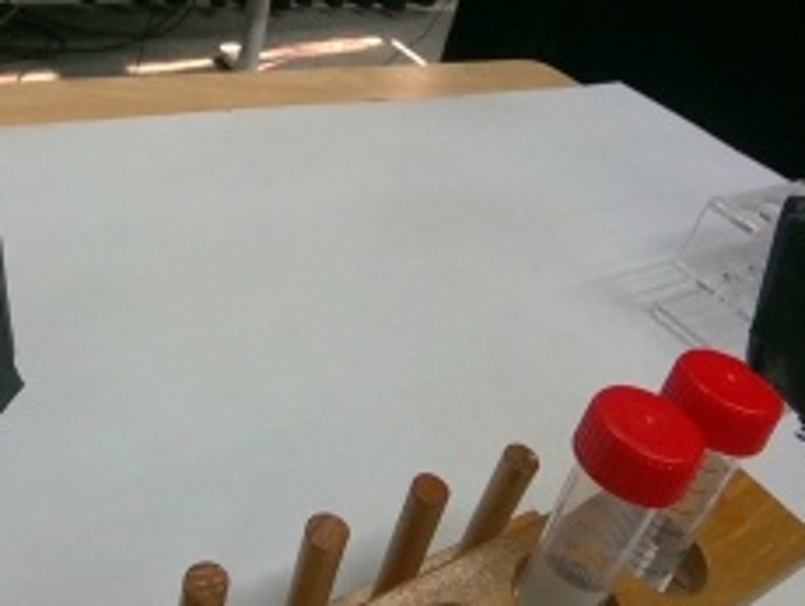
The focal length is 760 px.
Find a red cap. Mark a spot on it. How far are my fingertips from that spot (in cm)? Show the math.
Where the fingertips would meet: at (378, 238), depth ≈ 11.2 cm
Red cap: at (638, 446), depth ≈ 13.3 cm
Ahead = object depth - fingertip depth = 13.3 - 11.2 = 2.1 cm
Right of the fingertips ≈ 4.8 cm
Down from the fingertips ≈ 3.8 cm
Distance = √(ahead² + right² + down²) = √(2.1² + 4.8² + 3.8²) = 6.5 cm
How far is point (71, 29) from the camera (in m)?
2.077
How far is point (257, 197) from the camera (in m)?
0.420
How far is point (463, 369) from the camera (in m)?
0.335
